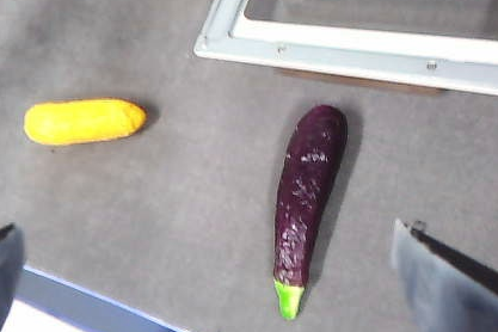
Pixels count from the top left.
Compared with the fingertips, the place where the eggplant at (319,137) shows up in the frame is higher.
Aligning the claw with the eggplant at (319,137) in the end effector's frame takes 8.3 cm right and 8.5 cm down.
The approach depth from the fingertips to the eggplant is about 28.1 cm.
